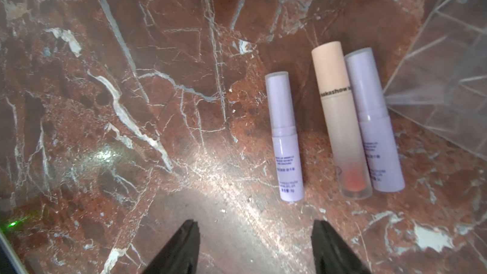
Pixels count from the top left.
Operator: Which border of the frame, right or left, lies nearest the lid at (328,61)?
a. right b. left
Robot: a
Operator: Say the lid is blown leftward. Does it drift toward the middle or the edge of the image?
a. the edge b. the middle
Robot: b
